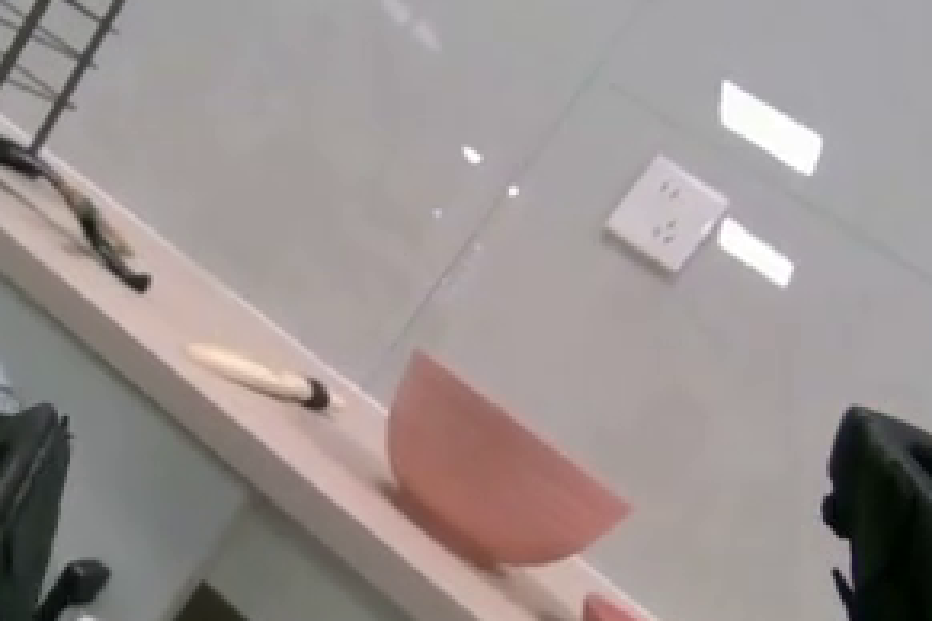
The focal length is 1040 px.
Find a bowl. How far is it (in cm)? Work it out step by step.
Pixel: (501, 497)
Endpoints: (390, 414), (575, 552)
Apparent span = sqrt((575 - 390)^2 + (552 - 414)^2) = 231 px
Actual span: about 12.1 cm
Depth = focal length * actual span / apparent span = 1040 * 12.1 / 231 = 54.5 cm
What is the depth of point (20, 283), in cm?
49.7
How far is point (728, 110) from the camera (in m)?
0.944
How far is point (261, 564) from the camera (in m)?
0.449
